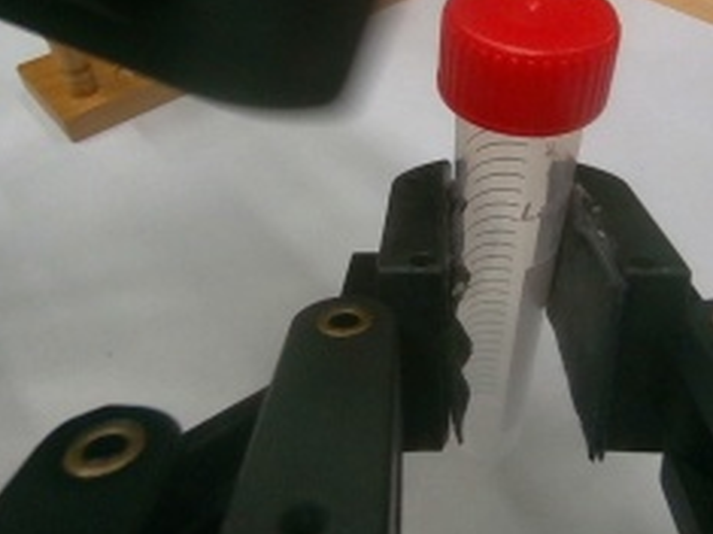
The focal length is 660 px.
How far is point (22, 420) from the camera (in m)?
0.218
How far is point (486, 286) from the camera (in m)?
0.083
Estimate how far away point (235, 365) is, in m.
0.234
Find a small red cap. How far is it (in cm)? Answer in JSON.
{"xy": [526, 25], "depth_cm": 6.1}
